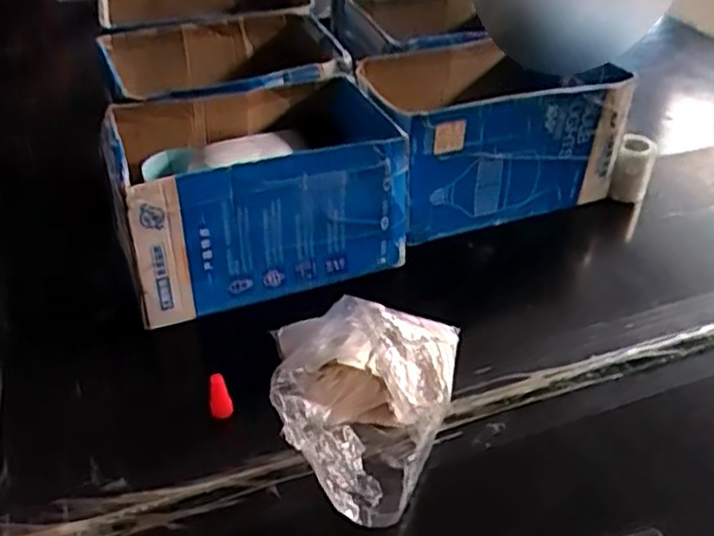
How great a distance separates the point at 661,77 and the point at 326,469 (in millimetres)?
1179

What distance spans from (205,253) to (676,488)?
1.450ft

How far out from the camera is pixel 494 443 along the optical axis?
1.943 ft

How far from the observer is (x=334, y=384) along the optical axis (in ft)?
1.991

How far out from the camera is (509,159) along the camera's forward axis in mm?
791

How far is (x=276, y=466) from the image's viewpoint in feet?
1.882

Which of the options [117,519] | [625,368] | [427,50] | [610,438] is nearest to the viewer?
[117,519]

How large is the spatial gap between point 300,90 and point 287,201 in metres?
0.190

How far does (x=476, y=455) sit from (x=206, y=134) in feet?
1.476

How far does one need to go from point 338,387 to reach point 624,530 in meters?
0.242

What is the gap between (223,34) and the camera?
1.034m

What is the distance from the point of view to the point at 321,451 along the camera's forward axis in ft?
1.814

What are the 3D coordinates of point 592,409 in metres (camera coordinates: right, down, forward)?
(0.201, 0.121, 0.621)

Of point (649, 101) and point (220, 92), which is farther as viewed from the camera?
point (649, 101)

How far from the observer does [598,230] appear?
0.886 metres

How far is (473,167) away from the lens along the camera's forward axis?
2.567 ft

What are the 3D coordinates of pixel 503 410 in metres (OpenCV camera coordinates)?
(0.125, 0.122, 0.619)

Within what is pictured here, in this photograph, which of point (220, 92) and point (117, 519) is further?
point (220, 92)

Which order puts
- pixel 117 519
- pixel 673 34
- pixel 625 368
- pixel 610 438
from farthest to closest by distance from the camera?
pixel 673 34
pixel 625 368
pixel 610 438
pixel 117 519

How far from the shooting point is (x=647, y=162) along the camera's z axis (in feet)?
2.821

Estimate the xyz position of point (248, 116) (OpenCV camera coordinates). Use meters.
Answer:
(-0.117, -0.162, 0.780)

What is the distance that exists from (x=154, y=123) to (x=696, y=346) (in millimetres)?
571

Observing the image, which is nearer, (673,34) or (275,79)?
(275,79)
